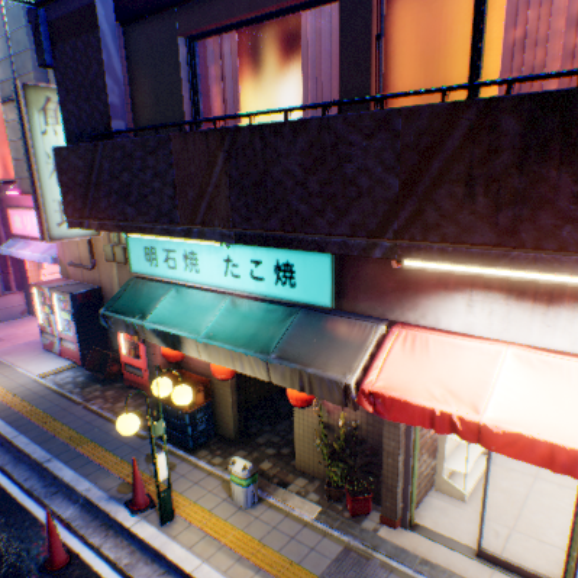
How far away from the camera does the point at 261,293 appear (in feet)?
21.5

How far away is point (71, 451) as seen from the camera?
8723 mm

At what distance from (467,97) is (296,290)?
2.94 m

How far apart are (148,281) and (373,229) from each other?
520 centimetres

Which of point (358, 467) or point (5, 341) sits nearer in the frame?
point (358, 467)

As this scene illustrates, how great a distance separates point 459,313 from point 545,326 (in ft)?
2.69

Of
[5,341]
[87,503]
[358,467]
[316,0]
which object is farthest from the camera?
[5,341]

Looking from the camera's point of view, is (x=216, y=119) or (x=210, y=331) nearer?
(x=216, y=119)

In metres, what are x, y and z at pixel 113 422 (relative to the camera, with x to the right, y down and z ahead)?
(-3.70, 2.85, 9.74)

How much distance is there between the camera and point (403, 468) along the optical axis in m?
6.27

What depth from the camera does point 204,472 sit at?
7915mm

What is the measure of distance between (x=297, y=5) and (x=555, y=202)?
4.21 m

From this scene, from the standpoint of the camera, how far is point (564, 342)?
169 inches

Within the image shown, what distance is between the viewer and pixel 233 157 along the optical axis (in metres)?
4.99

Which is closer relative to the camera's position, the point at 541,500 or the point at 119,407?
the point at 541,500

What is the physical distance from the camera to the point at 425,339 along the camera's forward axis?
506cm

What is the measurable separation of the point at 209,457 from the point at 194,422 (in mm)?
689

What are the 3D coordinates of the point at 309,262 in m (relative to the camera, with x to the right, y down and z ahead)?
(0.27, -0.31, 5.91)

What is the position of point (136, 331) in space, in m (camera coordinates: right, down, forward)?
(-2.47, 0.71, 7.59)

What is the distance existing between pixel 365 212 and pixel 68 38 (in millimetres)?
5248

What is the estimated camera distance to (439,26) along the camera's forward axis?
202 inches

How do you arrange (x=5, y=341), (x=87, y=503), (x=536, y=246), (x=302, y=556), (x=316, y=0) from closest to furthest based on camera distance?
(x=536, y=246) → (x=316, y=0) → (x=302, y=556) → (x=87, y=503) → (x=5, y=341)

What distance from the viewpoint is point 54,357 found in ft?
44.5
